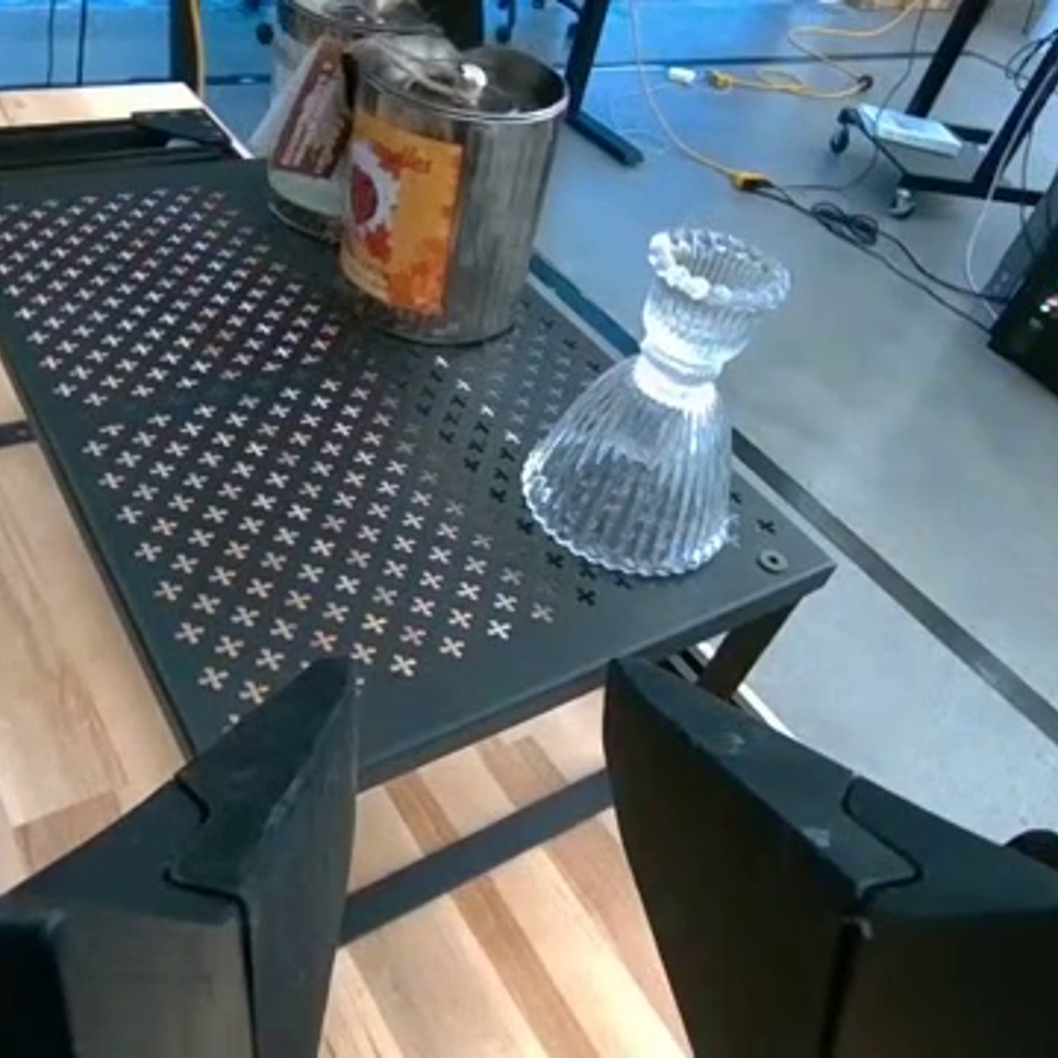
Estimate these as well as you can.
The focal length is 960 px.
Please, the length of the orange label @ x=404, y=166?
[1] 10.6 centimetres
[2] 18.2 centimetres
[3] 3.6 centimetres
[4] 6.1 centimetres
[4]

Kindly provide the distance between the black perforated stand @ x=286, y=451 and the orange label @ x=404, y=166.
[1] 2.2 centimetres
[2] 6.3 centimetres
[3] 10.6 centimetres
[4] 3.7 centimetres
[3]

